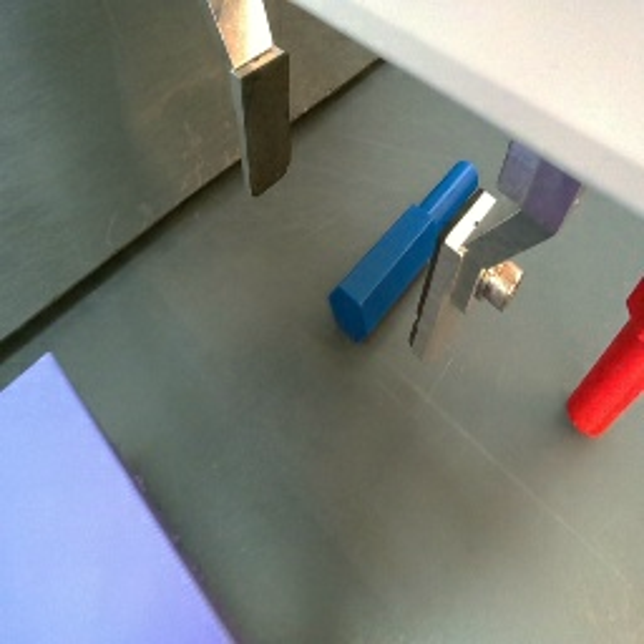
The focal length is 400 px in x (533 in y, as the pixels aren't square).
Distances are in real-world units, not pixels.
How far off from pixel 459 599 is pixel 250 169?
0.456 ft

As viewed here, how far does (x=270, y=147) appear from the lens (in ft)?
0.533

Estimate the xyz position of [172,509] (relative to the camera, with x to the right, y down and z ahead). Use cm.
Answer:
(-5.1, 5.0, 14.1)

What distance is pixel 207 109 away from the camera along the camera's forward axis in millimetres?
212

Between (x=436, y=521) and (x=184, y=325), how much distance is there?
121mm

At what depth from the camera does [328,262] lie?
19.7 centimetres

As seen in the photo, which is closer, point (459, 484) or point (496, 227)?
point (496, 227)

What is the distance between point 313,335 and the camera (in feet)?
0.579

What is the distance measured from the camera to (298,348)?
17.3 cm

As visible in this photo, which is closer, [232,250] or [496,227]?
[496,227]

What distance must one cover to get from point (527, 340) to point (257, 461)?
0.124 m

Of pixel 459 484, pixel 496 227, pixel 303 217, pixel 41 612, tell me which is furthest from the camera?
pixel 303 217

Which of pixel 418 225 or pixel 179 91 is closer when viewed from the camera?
pixel 418 225

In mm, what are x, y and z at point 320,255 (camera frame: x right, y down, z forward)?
(3, -26, 199)

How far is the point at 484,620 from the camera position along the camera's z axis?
0.409 feet

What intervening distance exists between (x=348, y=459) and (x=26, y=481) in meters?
0.100

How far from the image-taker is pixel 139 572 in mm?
81

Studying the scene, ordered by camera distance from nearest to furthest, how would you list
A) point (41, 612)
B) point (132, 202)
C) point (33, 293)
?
point (41, 612), point (33, 293), point (132, 202)

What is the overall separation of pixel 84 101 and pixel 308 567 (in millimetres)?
180

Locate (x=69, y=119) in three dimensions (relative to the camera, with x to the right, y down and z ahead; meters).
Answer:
(-0.111, -0.070, 0.177)

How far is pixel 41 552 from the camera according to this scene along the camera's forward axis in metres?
0.083

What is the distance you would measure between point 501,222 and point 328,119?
181mm

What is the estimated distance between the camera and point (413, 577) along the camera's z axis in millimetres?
130
